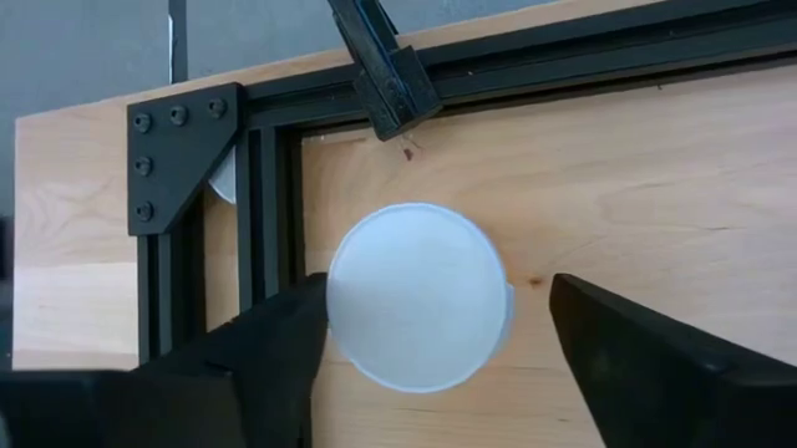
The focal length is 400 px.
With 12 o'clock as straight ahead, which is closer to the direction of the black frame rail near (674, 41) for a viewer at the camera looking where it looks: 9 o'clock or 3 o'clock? 3 o'clock.
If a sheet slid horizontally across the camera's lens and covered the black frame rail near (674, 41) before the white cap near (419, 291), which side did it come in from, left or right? Right.
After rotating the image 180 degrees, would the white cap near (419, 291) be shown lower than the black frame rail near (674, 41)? No.
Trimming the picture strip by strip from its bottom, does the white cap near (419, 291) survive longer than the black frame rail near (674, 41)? No.
